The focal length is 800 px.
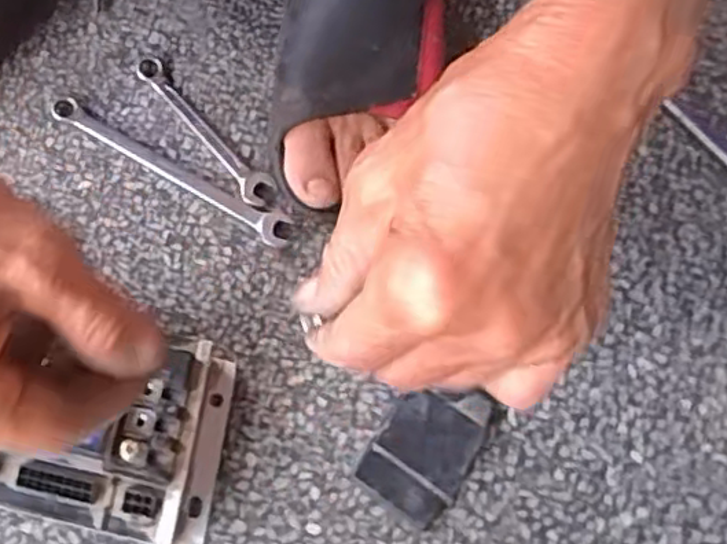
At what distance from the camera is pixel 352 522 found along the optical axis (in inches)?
15.60

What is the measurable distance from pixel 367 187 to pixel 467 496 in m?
0.207

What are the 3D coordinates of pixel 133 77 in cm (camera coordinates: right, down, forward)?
(-13.6, -11.5, 45.4)

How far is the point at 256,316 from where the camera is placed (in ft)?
1.377

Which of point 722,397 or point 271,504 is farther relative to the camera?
point 722,397

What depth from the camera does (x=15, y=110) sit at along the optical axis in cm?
43.2

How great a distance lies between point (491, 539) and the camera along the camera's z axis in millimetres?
407

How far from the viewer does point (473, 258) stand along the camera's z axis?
0.228m

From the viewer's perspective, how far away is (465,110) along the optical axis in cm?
23.5

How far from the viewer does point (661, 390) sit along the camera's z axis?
0.449 meters

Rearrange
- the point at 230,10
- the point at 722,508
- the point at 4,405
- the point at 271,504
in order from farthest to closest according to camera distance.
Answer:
the point at 230,10
the point at 722,508
the point at 271,504
the point at 4,405

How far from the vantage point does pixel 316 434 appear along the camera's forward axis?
407mm

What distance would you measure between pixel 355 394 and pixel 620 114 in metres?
0.218

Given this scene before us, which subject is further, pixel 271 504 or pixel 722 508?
pixel 722 508

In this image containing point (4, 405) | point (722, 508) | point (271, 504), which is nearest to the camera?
point (4, 405)

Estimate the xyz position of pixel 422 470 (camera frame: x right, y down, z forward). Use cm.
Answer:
(2.3, 9.0, 40.1)

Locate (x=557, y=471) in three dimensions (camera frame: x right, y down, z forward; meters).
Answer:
(0.086, 0.092, 0.425)

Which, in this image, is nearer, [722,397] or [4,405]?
[4,405]

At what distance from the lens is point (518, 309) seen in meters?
0.233

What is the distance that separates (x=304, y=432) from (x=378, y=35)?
0.668ft

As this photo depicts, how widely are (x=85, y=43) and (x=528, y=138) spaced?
32.6cm

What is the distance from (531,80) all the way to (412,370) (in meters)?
0.094

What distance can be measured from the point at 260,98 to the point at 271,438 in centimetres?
19.4
